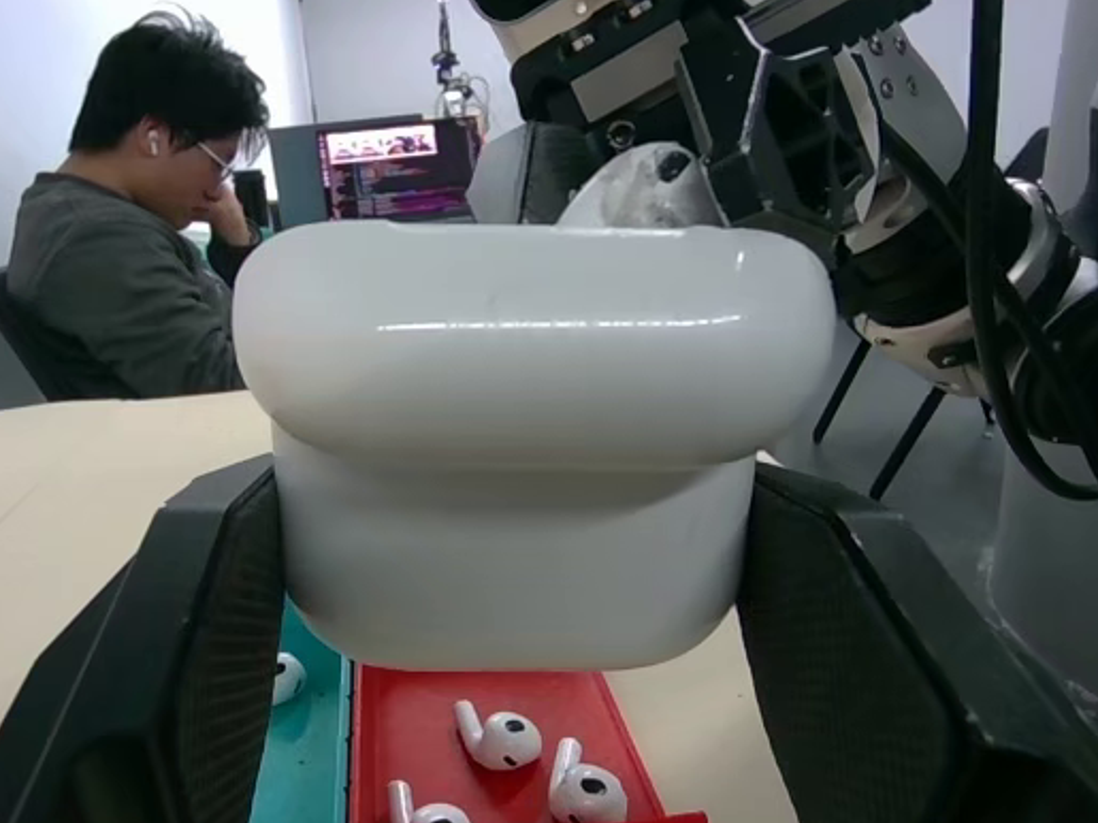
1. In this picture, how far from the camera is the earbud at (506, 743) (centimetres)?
24.8 cm
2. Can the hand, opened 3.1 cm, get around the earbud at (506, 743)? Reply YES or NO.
YES
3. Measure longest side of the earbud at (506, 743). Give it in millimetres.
26 mm
